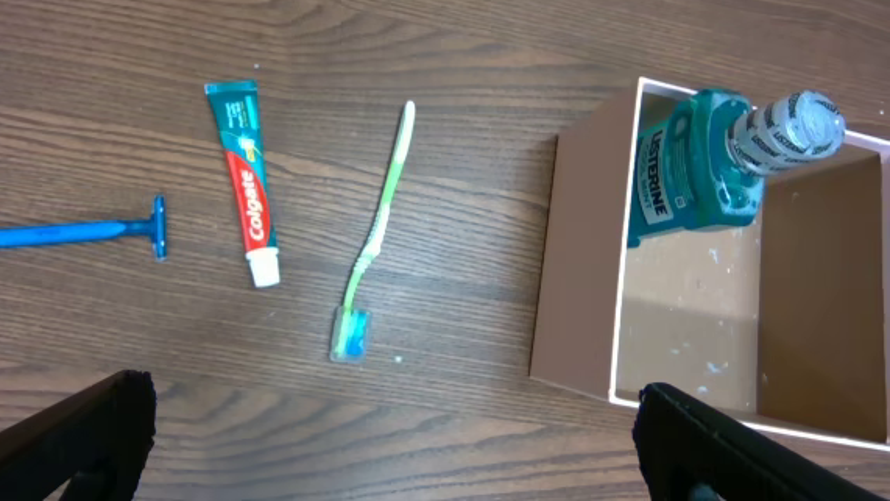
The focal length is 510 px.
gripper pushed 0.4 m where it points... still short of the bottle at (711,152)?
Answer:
no
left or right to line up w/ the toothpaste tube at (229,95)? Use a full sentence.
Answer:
To bring the tool in line with the toothpaste tube at (229,95), nudge it left.
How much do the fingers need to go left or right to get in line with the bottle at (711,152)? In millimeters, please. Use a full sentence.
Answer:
The off-center distance of the bottle at (711,152) from the gripper centerline is 163 mm right.
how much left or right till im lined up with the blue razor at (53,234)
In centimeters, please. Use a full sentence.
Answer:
Measured left/right from the fingertips, the blue razor at (53,234) sits 21.0 cm left.
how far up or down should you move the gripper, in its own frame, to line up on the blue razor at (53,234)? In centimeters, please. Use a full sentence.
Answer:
The TCP, moving up or down in gripper coordinates to center on the blue razor at (53,234), needs to go 7.2 cm down.
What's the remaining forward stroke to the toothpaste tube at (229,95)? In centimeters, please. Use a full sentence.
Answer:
Only counting the approach direction, the toothpaste tube at (229,95) is forward of the fingertip plane by 28.0 cm.
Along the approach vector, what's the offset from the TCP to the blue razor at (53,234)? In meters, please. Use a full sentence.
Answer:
The gripper's remaining advance to be level with the blue razor at (53,234) is 0.205 m.
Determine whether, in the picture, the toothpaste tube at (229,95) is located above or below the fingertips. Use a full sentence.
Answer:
In the picture, the toothpaste tube at (229,95) is above the fingertips.
